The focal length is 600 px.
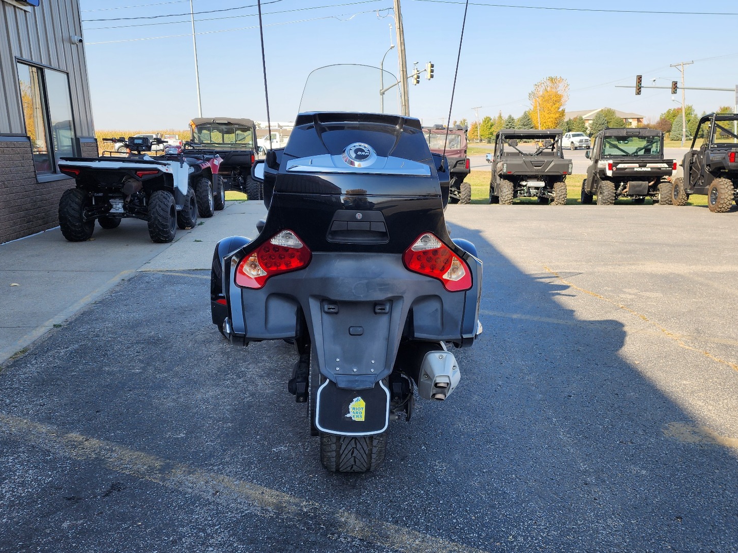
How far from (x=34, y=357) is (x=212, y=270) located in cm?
178

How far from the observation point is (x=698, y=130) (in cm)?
1457

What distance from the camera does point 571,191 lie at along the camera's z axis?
2398 cm

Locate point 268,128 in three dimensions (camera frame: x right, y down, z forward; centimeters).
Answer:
(-74, -110, 450)

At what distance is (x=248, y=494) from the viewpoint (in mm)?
2847

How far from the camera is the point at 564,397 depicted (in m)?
3.94

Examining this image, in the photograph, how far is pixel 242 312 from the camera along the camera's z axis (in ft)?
10.3

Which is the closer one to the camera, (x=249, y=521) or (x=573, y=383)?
(x=249, y=521)

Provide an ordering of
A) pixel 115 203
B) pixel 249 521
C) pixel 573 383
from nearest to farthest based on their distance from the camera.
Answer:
pixel 249 521 < pixel 573 383 < pixel 115 203

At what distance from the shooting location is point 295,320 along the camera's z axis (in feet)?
10.4

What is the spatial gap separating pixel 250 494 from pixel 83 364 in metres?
2.26

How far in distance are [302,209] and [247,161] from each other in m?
14.2

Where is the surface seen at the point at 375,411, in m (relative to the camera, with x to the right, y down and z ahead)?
(0.03, 0.63, 2.81)

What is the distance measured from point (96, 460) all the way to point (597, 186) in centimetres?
1693

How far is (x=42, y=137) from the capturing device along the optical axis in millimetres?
11306

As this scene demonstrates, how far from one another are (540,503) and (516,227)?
10.2 metres

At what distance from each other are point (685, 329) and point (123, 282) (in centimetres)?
590

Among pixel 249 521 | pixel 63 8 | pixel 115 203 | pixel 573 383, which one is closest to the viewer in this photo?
pixel 249 521

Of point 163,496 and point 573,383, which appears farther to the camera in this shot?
point 573,383

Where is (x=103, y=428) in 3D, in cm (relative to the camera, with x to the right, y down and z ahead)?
(-151, 87, 349)

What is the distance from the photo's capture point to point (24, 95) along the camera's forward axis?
418 inches

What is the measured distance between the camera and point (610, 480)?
2944 millimetres

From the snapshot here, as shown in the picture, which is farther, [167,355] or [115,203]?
[115,203]
